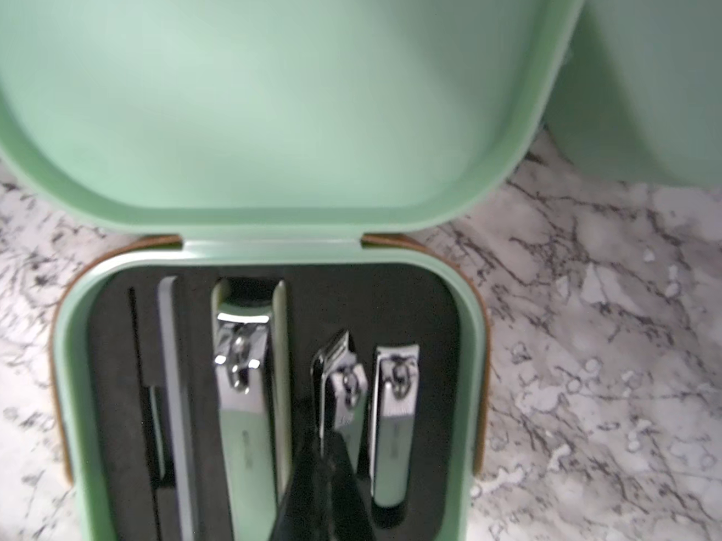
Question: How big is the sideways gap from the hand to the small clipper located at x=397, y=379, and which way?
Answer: Something like 1.9 centimetres to the right.

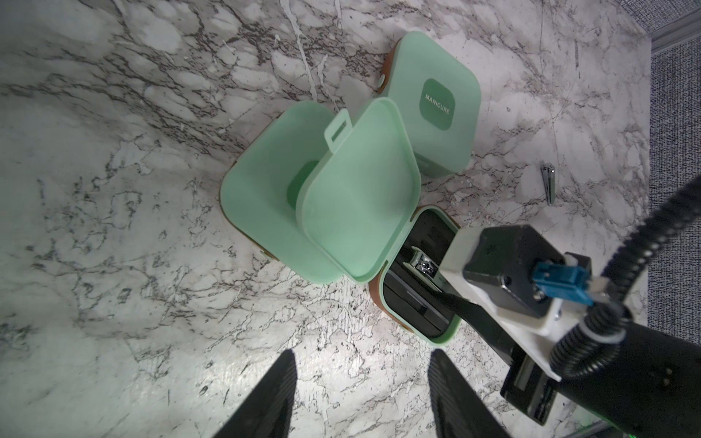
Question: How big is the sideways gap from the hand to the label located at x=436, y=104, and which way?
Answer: Something like 7.5 centimetres to the right.

